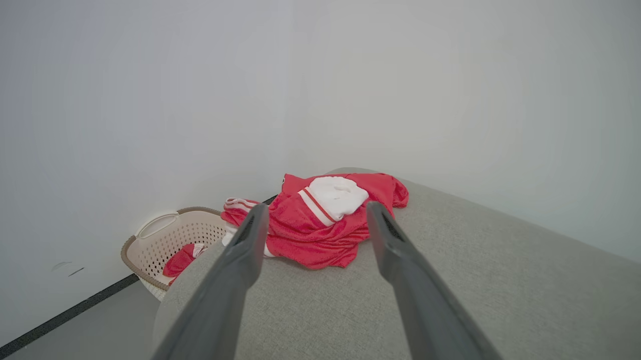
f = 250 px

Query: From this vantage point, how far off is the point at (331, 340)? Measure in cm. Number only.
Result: 23.7
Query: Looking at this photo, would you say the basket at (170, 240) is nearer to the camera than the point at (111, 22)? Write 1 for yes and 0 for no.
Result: 0
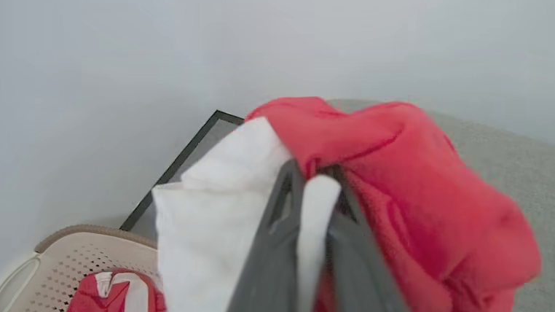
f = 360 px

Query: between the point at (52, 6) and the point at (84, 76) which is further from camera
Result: point at (84, 76)
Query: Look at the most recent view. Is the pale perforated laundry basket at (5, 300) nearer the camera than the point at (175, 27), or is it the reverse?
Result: pale perforated laundry basket at (5, 300)
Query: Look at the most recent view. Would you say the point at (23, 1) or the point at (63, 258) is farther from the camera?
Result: point at (63, 258)
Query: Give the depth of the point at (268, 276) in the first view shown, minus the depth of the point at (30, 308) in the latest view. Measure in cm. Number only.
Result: -28.0
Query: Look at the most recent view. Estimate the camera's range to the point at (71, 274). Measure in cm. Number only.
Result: 59.1
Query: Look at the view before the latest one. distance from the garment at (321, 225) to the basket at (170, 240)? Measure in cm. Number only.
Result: 58.4
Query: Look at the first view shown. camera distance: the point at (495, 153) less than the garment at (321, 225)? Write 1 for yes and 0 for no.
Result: 0
